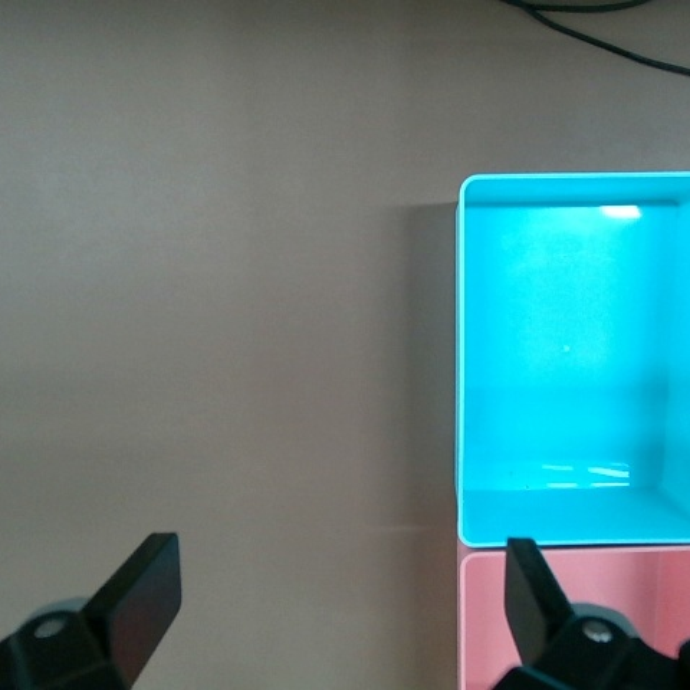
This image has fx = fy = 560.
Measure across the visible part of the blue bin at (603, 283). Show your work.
Actual span ~ 31.4 cm
Edges: (604, 543), (606, 173)
Span in the image = sqrt((606 - 604)**2 + (543 - 173)**2) = 370 px
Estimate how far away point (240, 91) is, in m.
0.53
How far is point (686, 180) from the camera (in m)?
0.46
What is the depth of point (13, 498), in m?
0.59
